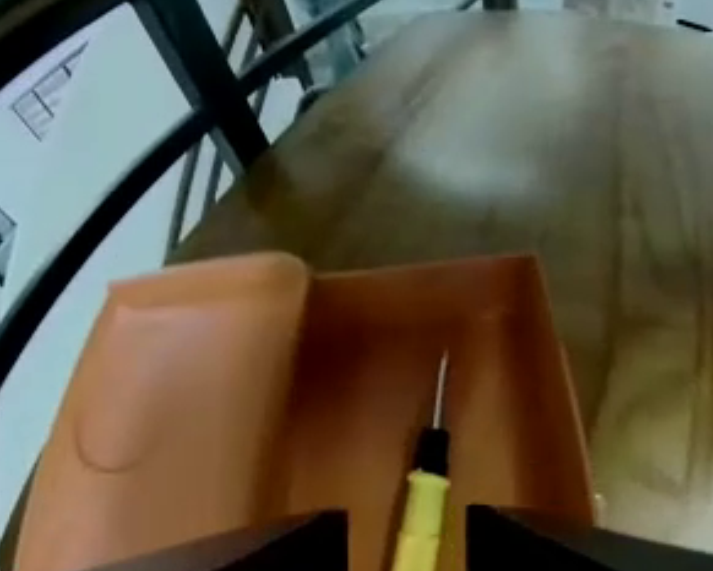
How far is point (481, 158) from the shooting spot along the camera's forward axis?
1.165 ft

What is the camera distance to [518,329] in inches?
8.87

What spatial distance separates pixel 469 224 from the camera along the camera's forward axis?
306mm

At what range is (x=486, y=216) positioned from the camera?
12.04 inches

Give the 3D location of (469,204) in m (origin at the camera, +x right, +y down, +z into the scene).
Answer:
(0.099, -0.074, 0.320)

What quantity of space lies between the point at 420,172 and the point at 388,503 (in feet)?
0.991

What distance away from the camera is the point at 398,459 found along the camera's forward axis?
0.648 feet

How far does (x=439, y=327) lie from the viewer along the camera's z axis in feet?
0.795

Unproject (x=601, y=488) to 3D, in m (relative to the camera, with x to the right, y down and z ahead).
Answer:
(0.134, 0.111, 0.156)

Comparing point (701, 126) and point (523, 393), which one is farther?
point (701, 126)

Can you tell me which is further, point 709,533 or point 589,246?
point 589,246

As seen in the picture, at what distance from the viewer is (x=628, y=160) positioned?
30.2 centimetres

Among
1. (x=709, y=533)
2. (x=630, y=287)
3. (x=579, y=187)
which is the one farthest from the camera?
(x=579, y=187)

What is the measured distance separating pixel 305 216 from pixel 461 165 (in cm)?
16.4

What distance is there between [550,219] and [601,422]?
175 mm

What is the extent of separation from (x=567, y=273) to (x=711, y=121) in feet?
1.061

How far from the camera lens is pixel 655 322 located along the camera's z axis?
0.671 ft

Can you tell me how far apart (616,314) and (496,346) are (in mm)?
92

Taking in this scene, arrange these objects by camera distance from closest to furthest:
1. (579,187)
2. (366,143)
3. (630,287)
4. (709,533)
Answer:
(709,533)
(630,287)
(579,187)
(366,143)

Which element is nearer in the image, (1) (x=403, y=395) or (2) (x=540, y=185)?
(1) (x=403, y=395)

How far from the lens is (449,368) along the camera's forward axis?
0.223 meters

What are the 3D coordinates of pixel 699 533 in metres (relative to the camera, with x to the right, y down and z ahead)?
(0.185, 0.131, 0.120)

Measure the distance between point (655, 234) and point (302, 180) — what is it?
0.352 meters
